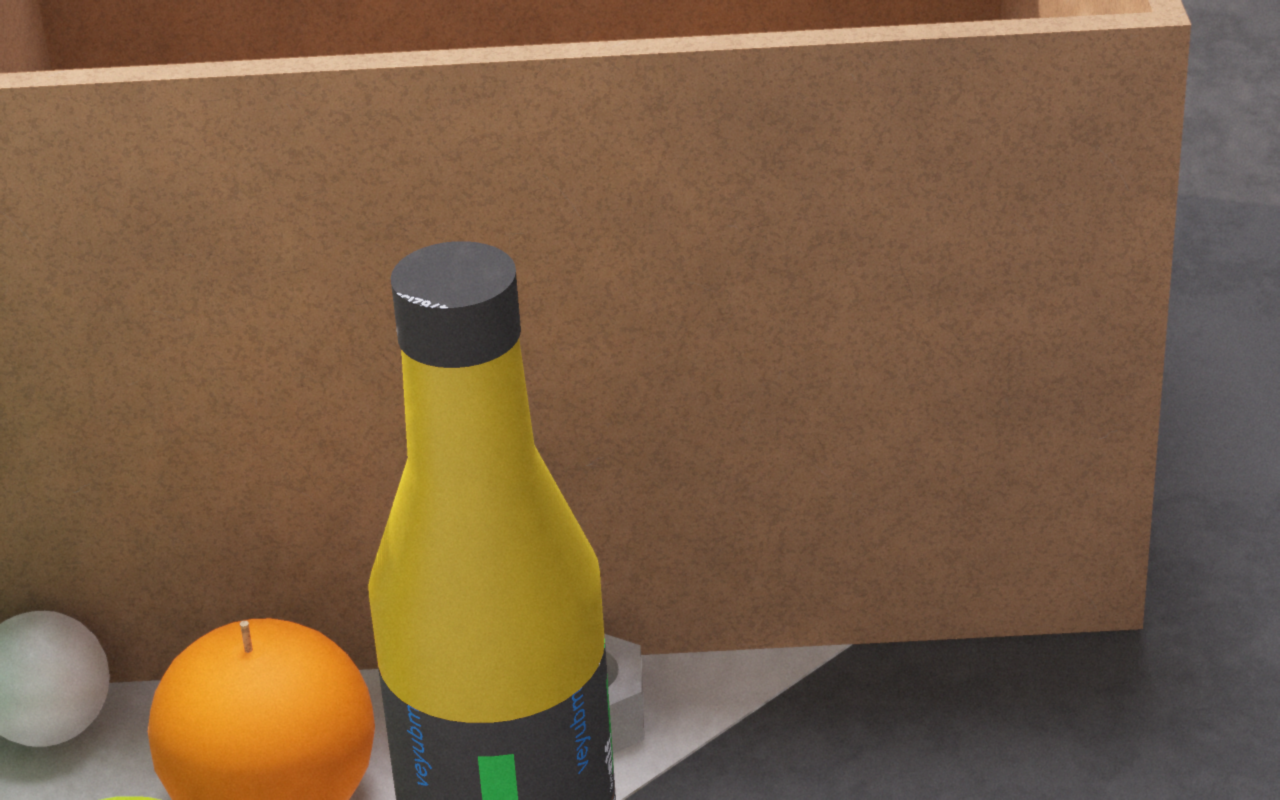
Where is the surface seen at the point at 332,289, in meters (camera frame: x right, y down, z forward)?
(-0.091, -0.033, 0.790)

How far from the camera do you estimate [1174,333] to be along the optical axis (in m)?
1.02

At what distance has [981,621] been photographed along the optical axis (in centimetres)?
86.9

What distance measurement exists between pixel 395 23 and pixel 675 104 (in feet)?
1.08

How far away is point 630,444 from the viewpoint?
32.48 inches

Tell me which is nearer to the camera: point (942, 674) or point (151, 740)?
point (151, 740)

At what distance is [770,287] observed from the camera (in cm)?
79.4

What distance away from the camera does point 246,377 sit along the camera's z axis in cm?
80.7

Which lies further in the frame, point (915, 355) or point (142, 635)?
point (142, 635)

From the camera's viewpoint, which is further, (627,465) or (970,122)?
(627,465)

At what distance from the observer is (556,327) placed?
0.80m

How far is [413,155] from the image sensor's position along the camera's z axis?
30.11 inches

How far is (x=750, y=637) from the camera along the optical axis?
2.856 feet

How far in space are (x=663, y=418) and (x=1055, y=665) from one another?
0.16m

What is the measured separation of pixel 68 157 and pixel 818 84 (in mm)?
215

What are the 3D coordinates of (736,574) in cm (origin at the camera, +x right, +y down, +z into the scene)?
(3.1, 5.6, 85.5)

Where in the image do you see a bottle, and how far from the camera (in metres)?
[483, 562], 0.658 metres

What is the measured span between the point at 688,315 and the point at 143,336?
6.44 inches
